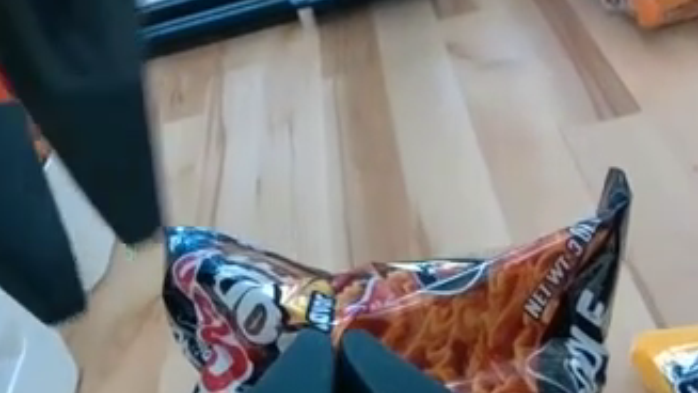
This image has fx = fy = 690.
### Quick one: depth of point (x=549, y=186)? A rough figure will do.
14 in

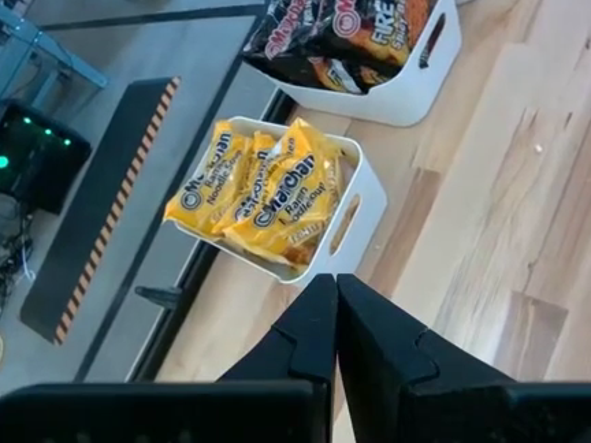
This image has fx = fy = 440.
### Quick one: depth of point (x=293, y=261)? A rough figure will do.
15 in

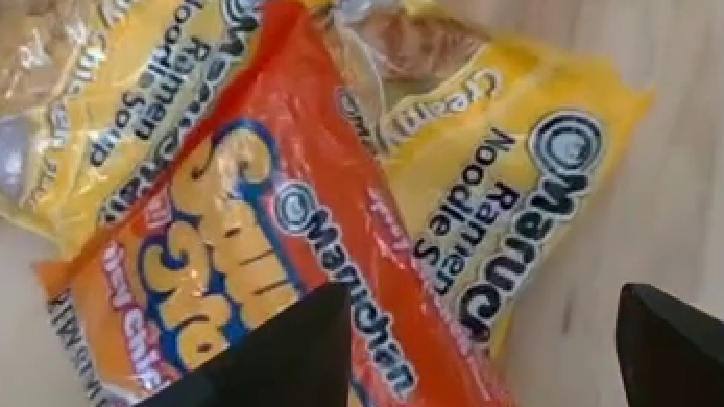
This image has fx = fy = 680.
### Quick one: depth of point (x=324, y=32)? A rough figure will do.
9 in

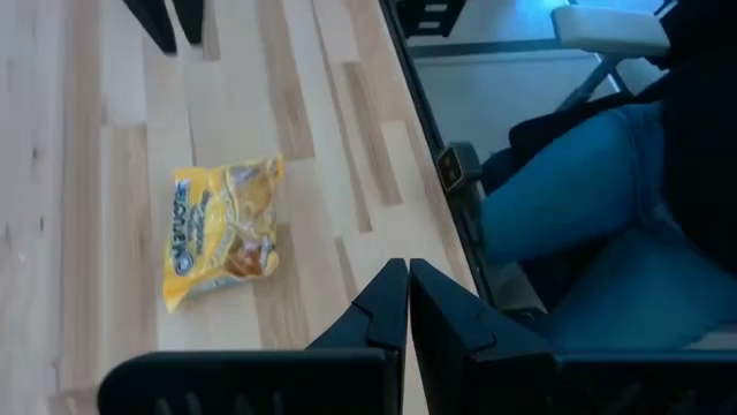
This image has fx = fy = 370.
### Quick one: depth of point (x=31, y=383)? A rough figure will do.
12 in

